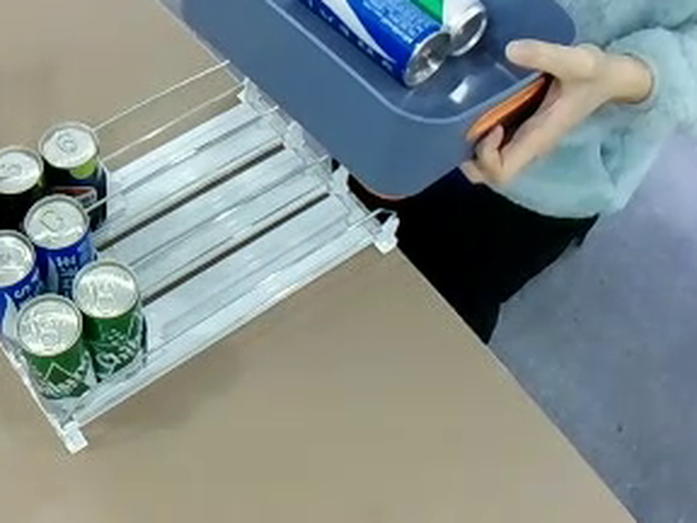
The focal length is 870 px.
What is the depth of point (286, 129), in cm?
90.7
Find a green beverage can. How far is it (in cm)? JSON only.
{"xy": [110, 299], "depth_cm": 66.3}
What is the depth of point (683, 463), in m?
1.728
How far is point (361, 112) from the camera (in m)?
0.622
